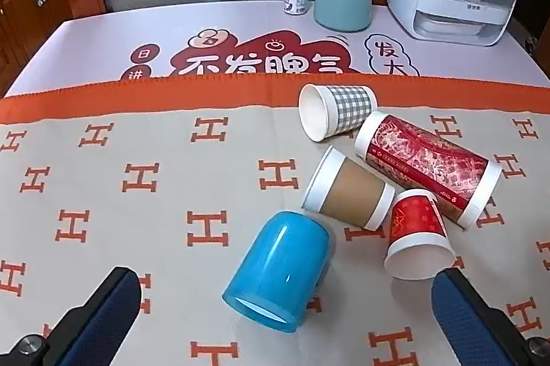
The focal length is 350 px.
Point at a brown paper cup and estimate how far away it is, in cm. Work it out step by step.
Location: (342, 191)
Edge pixels: (313, 175), (388, 209)
Size in the image = √((388 - 313)² + (209 - 175)²) = 82 px
Physical size ≈ 8.7 cm
Depth = focal length × physical size / size in the image = 350 × 8.7 / 82 = 37.1 cm
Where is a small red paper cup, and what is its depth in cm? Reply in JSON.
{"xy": [421, 252], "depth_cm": 33.2}
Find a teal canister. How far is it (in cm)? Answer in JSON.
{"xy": [342, 7], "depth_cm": 60.9}
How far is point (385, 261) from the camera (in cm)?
33.7
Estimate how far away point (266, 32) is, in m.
0.644
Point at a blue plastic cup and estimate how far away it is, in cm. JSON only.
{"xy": [273, 283], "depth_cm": 29.5}
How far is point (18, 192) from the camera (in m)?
0.402
